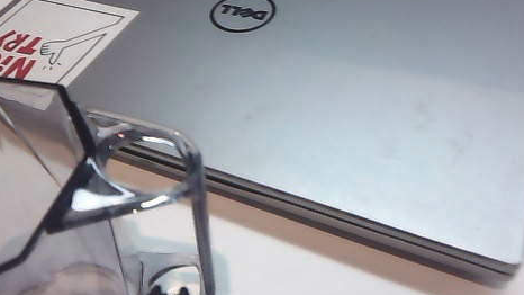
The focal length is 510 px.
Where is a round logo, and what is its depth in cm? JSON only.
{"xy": [246, 11], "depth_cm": 31.0}
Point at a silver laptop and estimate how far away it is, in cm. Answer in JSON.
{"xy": [353, 73], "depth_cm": 25.9}
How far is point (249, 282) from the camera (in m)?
0.210
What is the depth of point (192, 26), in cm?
30.7
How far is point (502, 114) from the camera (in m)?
0.228
